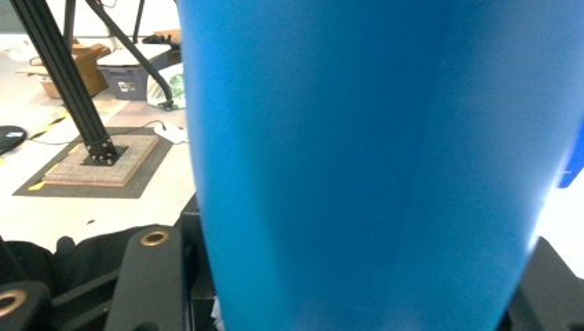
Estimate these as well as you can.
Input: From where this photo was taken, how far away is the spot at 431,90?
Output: 1.6 in.
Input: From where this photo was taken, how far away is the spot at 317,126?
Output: 1.8 in.
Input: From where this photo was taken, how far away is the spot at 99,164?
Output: 64.1 in.
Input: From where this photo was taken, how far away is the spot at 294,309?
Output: 2.4 in.
